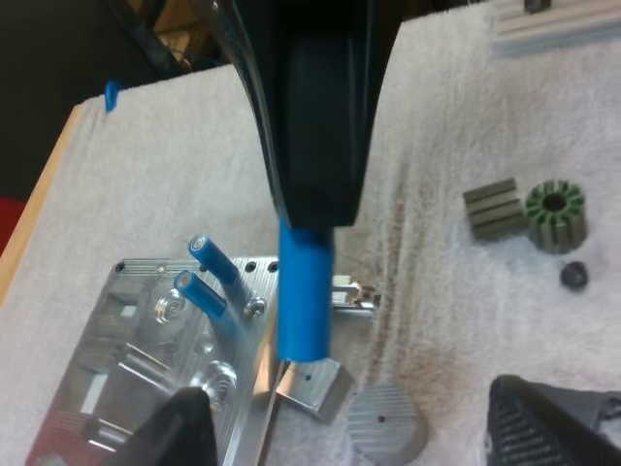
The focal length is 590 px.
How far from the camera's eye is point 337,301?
474 millimetres

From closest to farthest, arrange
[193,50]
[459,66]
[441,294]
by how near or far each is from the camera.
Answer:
[441,294]
[459,66]
[193,50]

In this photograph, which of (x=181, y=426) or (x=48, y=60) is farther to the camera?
(x=48, y=60)

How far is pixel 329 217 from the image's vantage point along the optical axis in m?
0.165

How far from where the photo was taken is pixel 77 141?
0.802m

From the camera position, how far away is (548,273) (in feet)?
1.443

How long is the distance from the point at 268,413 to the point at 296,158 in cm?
32.0

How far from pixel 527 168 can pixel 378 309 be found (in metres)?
0.171

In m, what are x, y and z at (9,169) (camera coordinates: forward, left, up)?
(1.077, 0.567, 0.134)

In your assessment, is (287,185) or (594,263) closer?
(287,185)

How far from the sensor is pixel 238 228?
1.944 feet

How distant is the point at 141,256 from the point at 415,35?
37.6cm

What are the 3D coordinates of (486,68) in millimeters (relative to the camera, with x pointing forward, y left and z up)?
(571, -157, 168)

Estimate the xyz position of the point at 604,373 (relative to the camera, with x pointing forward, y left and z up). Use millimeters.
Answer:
(389, -184, -85)

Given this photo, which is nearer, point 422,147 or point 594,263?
point 594,263

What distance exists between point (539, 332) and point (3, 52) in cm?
103.4

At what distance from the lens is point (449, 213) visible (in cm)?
50.2

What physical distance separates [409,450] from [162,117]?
52.9 cm

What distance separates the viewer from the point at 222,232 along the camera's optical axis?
59.8cm

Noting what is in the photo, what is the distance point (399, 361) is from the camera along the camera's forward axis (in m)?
0.449

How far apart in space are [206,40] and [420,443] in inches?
78.70

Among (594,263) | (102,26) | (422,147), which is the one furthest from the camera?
(102,26)

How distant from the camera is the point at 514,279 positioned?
44.8 centimetres
